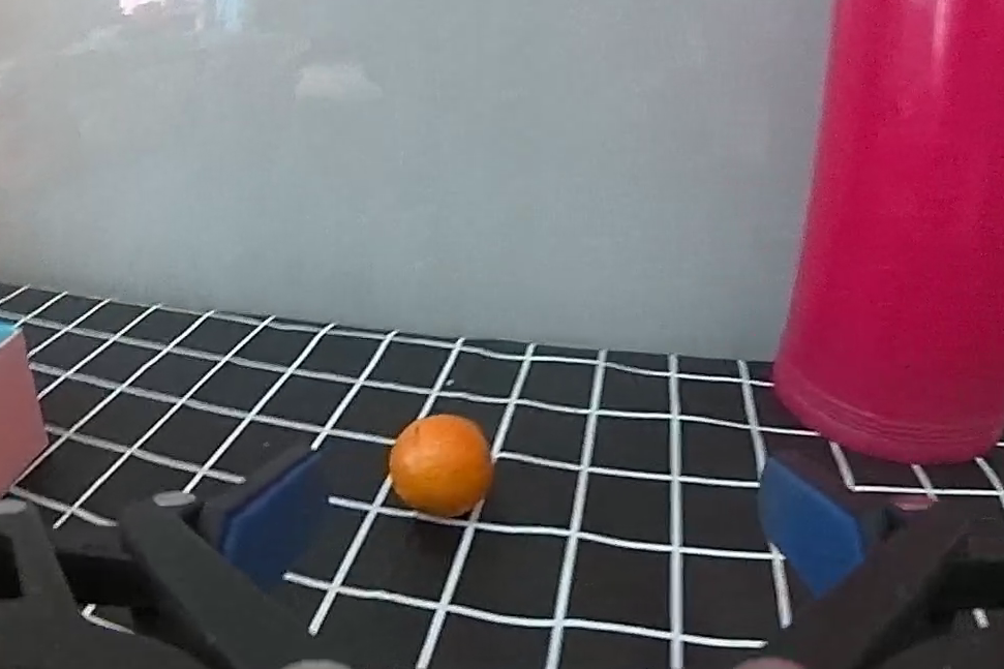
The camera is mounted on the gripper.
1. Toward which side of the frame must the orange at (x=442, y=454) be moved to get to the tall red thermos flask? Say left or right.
right
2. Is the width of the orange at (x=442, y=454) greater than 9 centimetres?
no
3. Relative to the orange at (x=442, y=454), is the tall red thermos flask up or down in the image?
up
